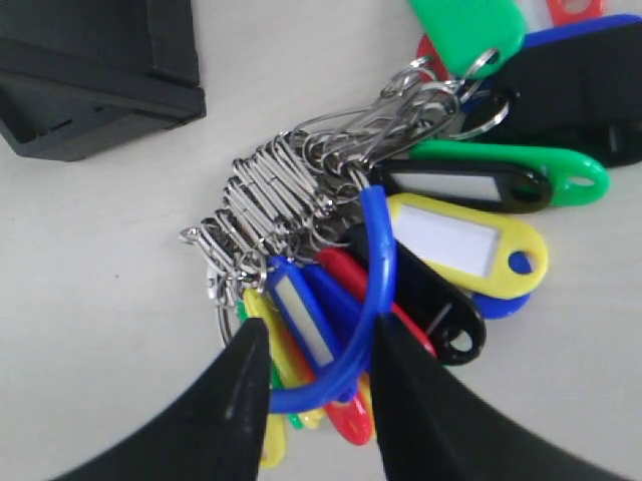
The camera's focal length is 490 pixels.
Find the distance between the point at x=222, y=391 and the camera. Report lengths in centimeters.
8.2 centimetres.
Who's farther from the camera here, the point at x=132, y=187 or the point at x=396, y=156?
The point at x=132, y=187.
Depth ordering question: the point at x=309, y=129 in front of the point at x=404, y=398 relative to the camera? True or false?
False.
